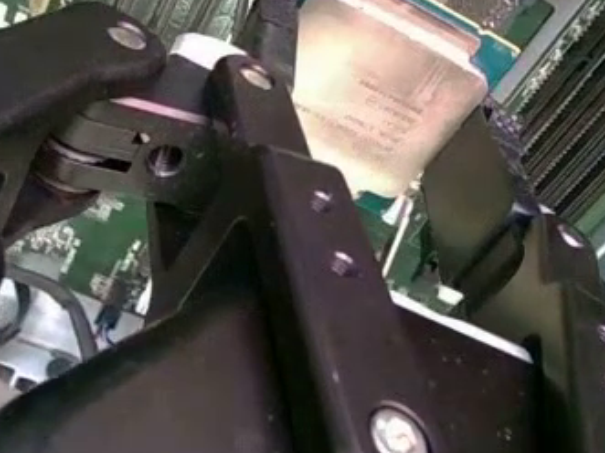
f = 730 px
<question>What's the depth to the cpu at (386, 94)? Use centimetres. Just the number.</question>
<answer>14.7</answer>
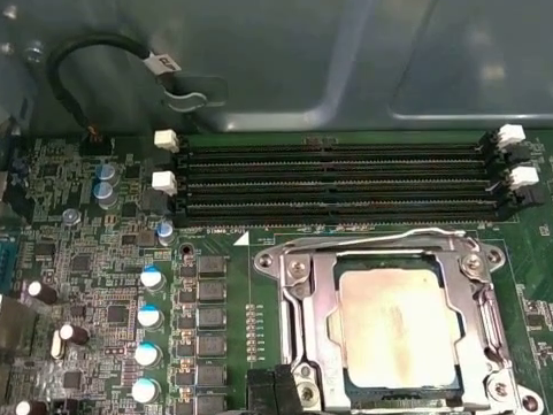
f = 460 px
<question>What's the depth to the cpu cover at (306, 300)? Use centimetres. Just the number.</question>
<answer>17.5</answer>
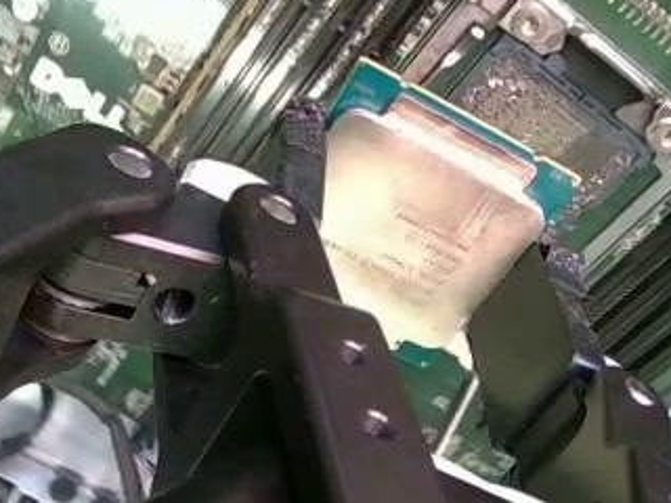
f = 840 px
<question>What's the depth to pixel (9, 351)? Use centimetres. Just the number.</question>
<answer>9.6</answer>
